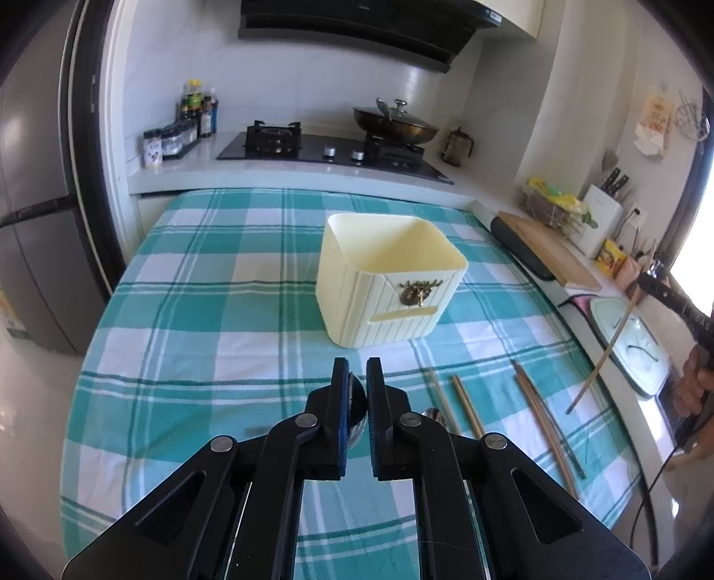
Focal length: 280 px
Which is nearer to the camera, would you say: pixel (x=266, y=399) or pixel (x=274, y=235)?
The nearer one is pixel (x=266, y=399).
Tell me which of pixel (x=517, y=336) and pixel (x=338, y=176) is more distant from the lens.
Farther: pixel (x=338, y=176)
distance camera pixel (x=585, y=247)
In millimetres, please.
718mm.
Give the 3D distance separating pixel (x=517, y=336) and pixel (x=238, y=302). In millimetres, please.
I get 459mm.
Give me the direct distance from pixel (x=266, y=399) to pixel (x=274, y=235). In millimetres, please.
It's about 325mm.
